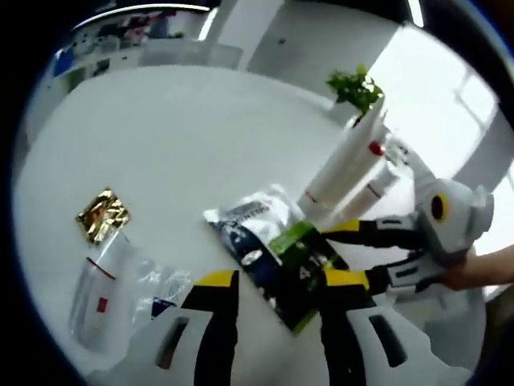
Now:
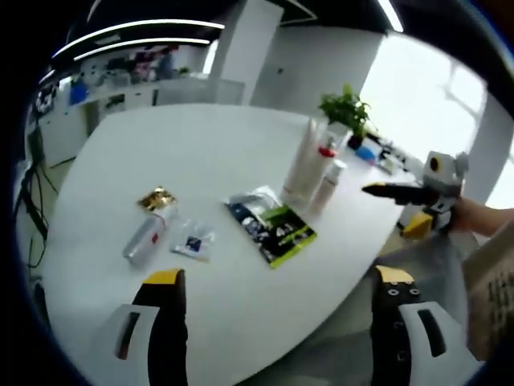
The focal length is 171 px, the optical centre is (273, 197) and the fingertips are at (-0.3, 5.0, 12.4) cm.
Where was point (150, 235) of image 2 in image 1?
[93, 301]
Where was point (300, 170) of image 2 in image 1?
[339, 175]
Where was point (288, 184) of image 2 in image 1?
[316, 190]
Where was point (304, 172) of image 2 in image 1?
[342, 176]
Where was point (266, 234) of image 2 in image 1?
[283, 280]
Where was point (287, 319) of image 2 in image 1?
out of view
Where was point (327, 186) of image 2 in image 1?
[369, 197]
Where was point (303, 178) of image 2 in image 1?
[338, 183]
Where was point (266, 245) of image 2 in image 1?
[282, 300]
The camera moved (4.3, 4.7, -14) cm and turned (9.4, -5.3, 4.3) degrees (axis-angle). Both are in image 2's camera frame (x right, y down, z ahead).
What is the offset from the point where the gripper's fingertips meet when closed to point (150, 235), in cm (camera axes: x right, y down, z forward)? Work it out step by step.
In image 1: (93, 301)
Lens distortion: too large to triangulate
Depth by eye ≈ 18.8 cm
Right of the camera ≈ -17.2 cm
Down from the camera ≈ 5.2 cm
From the fingertips = (right, down, depth) − fingertips = (-17.2, 5.2, 18.8) − (-0.3, 5.0, 12.4) = (-16.9, 0.2, 6.4) cm
Between the fingers? no
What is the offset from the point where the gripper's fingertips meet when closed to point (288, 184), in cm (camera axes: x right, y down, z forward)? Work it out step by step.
In image 1: (316, 190)
Lens distortion: small
With the camera's turn undone = (316, 190) rotated by (-9.4, 5.3, -4.3) degrees = (334, 214)
Disparity in x = 334 − 288 = 46 px
Pixels from centre = 334 − 273 = 61 px
Depth = (focal length × move right − pixels from centre × move ahead) ÷ disparity = (171 × 4.3 − 61 × (-14)) ÷ 46 = (735.3 − (-854)) ÷ 46 = 1589.3 ÷ 46 = 34.5 cm
Right of the camera = (x − centre x) × depth ÷ focal length = (288 − 273) × 34.5 ÷ 171 = 3.0 cm
Down from the camera = (y − centre y) × depth ÷ focal length = (184 − 197) × 34.5 ÷ 171 = -2.6 cm
From the fingertips = (right, down, depth) − fingertips = (3.0, -2.6, 34.5) − (-0.3, 5.0, 12.4) = (3.3, -7.6, 22.1) cm
Between the fingers? no
